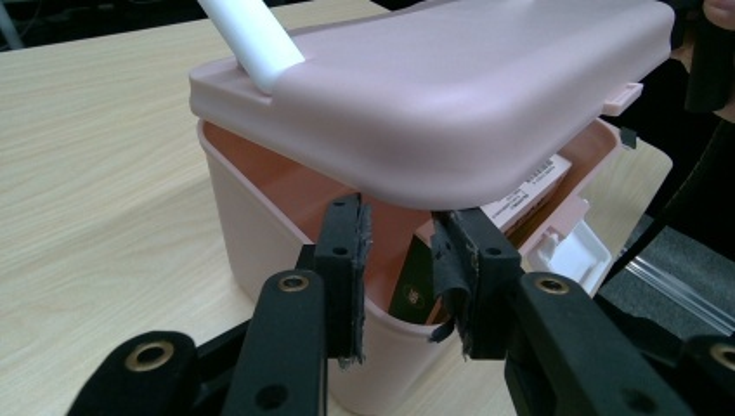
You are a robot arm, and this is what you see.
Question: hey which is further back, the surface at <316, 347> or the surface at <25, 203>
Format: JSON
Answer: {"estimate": "surface at <25, 203>"}

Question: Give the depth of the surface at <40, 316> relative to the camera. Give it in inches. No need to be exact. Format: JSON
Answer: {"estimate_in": 9}

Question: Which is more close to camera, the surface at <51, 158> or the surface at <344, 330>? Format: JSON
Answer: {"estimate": "surface at <344, 330>"}

